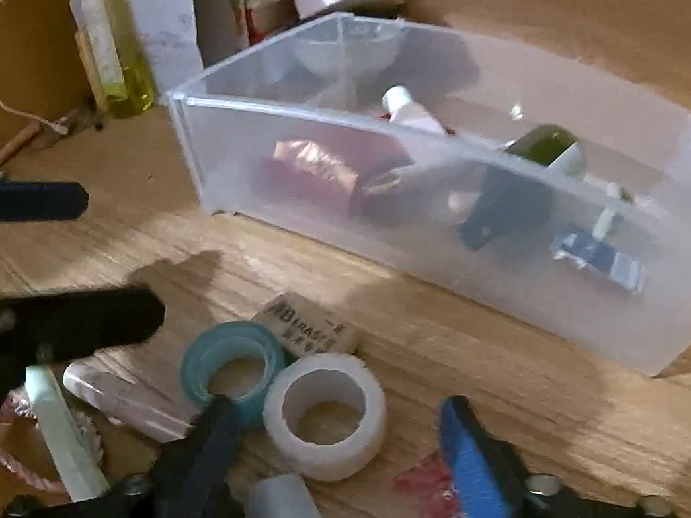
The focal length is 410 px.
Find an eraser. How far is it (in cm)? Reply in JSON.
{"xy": [311, 327], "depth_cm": 15.9}
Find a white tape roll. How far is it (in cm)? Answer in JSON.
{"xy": [324, 424], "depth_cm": 14.5}
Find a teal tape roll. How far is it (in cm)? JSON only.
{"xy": [231, 366], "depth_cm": 16.1}
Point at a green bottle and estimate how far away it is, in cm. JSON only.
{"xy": [545, 148], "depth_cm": 18.6}
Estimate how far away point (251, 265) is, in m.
0.198
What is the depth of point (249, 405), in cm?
13.6
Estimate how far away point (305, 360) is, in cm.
13.3
